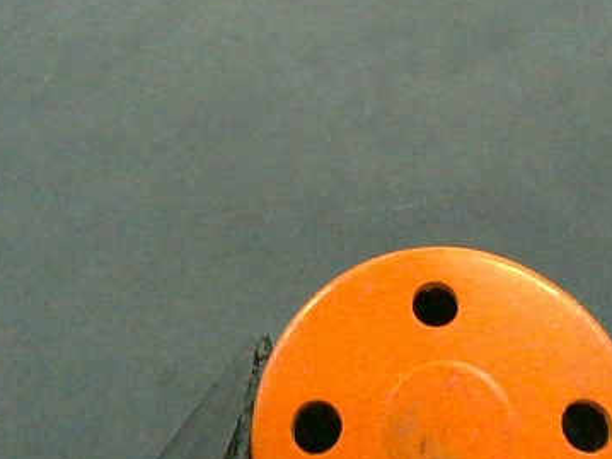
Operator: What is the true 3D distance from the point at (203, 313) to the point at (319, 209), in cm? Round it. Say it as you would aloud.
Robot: Ten centimetres
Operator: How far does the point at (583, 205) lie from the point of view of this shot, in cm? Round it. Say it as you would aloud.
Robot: Thirty-eight centimetres
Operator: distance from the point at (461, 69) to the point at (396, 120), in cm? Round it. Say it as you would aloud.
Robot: Seven centimetres
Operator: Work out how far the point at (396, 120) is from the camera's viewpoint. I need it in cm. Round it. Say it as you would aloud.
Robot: Forty-eight centimetres
